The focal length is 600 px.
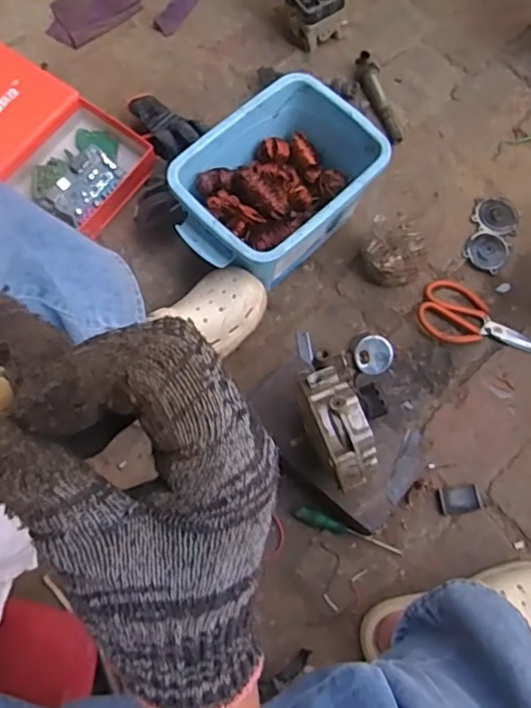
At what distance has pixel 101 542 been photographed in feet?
0.595

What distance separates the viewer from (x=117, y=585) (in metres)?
0.182

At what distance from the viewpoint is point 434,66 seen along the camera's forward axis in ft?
3.342

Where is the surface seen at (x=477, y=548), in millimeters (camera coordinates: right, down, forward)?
(268, 245, 747)

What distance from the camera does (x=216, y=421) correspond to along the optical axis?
17.3 centimetres

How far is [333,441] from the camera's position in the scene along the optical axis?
2.035 feet

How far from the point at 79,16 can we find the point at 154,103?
294 mm

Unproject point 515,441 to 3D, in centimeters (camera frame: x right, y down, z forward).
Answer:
(34.0, 11.9, 80.5)

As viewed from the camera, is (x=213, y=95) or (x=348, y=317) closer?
(x=348, y=317)

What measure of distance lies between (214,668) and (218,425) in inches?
3.45

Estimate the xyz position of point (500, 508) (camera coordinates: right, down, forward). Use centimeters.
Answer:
(30.5, 20.0, 76.7)

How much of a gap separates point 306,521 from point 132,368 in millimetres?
641

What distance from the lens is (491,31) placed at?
1042 millimetres

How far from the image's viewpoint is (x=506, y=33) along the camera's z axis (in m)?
1.034

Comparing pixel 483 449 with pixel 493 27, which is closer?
pixel 483 449

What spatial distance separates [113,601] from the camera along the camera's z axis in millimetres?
185

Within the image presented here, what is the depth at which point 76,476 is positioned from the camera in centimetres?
18.2

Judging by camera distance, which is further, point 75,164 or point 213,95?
point 213,95

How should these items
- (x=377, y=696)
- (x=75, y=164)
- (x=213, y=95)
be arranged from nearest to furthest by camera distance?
(x=377, y=696) < (x=75, y=164) < (x=213, y=95)

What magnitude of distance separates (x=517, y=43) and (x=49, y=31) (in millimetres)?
819

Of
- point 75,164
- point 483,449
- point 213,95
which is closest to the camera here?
point 483,449

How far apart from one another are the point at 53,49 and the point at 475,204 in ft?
2.527

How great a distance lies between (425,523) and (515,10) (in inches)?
35.56
